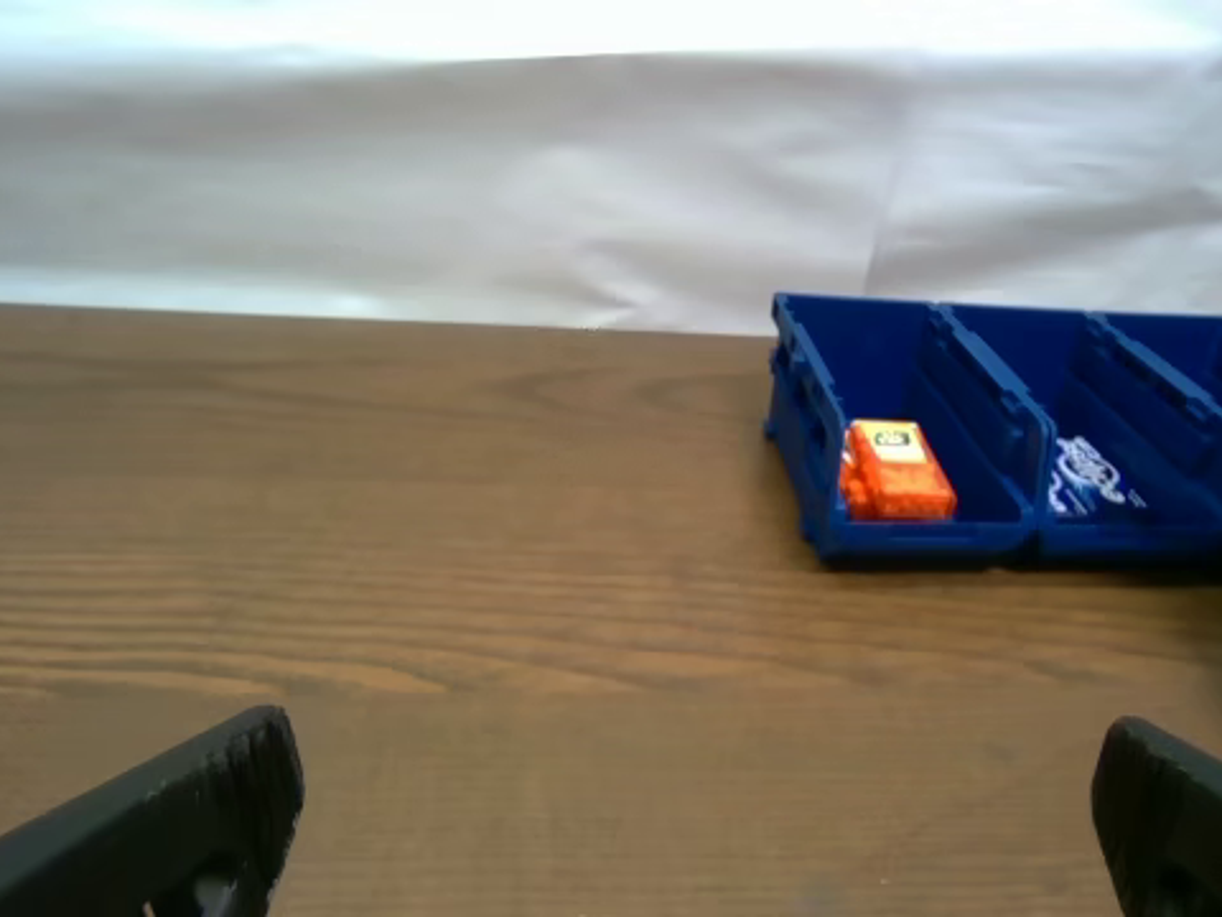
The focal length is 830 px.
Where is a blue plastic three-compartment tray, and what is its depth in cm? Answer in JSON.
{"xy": [1169, 385], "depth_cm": 42.3}
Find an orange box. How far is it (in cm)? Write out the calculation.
Pixel: (897, 472)
Edge pixels: (854, 469), (940, 469)
Size in the image = 940 − 854 = 86 px
Physical size ≈ 4.2 cm
Distance from the camera = focal length × physical size / size in the image = 830 × 4.2 / 86 = 40.5 cm
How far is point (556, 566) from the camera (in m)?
0.385
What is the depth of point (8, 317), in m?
0.554
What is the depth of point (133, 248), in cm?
56.8
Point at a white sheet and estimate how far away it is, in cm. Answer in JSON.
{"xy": [591, 164], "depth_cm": 55.6}
